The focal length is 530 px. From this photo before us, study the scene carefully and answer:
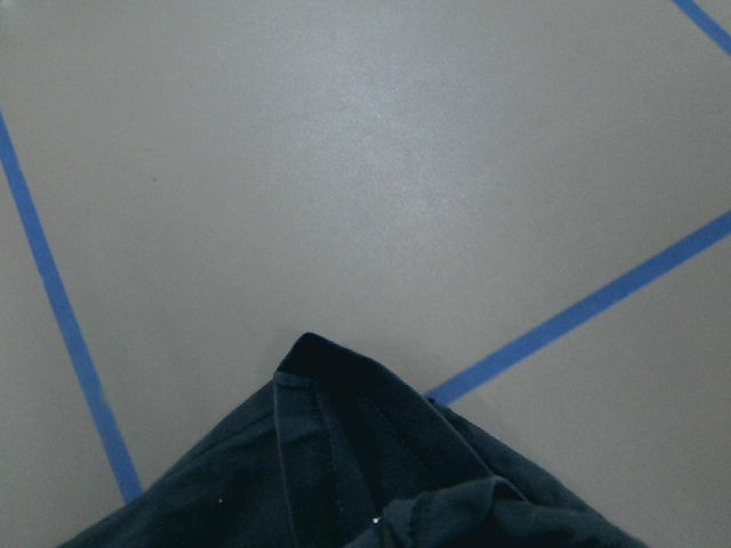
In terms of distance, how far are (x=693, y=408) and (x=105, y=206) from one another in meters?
0.314

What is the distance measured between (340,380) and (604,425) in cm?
12.0

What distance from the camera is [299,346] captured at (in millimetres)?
254

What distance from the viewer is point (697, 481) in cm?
22.1

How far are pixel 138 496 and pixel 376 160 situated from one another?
20.4 cm

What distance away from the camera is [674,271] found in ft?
0.828

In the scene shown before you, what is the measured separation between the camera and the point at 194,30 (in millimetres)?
337

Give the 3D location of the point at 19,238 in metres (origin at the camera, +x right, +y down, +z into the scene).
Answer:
(-0.196, -0.019, 0.298)

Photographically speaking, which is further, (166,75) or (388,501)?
(166,75)

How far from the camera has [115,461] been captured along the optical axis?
0.250 m

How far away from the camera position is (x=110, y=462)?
0.250m

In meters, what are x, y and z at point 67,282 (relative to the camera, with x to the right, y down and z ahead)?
(-0.161, 0.006, 0.285)

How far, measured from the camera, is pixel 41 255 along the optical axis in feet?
0.959

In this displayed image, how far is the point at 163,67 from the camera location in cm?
32.9

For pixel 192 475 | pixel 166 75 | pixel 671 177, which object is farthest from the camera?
pixel 166 75

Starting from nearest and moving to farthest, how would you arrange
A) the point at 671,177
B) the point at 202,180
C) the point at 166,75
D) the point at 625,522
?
the point at 625,522
the point at 671,177
the point at 202,180
the point at 166,75

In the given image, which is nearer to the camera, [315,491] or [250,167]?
[315,491]

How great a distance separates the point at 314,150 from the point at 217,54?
97 mm

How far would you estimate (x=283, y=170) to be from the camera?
29.5cm

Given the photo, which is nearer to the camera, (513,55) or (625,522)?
(625,522)

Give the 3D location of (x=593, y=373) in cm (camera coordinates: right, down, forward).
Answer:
(10.3, 4.6, 24.0)

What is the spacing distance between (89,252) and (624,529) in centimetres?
29.3

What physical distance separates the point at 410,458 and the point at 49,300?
0.678 feet
